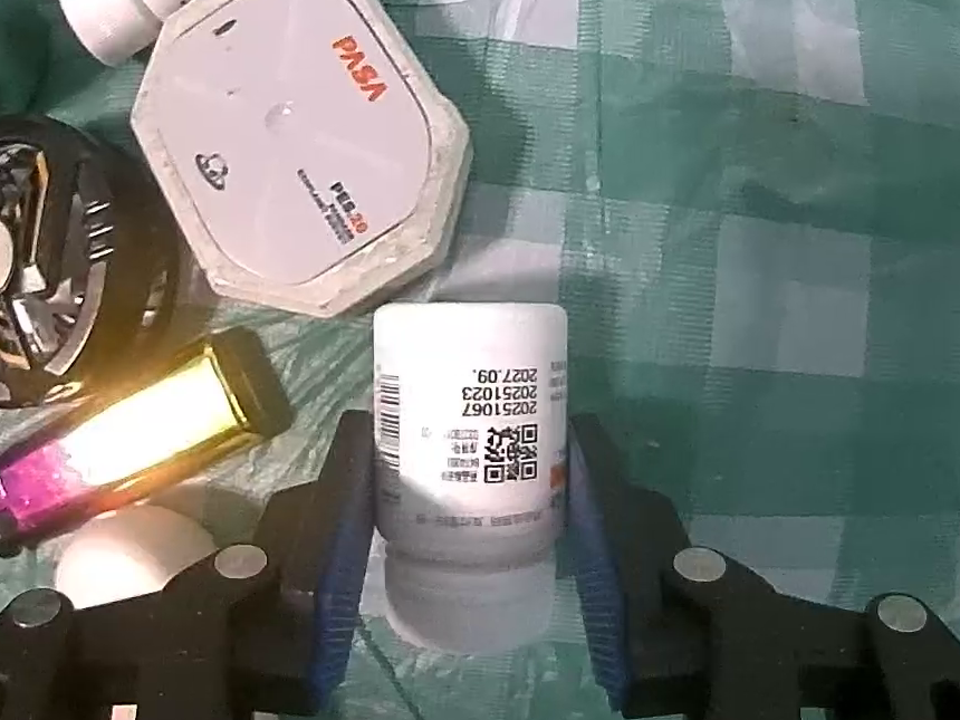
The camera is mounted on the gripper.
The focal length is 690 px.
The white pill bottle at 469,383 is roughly 3.0 cm across.
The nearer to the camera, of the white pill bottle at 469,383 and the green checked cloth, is the white pill bottle.
